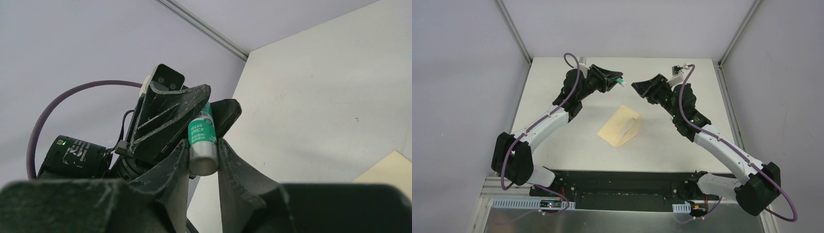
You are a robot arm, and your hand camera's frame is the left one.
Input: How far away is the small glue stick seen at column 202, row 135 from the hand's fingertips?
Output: 0.01 meters
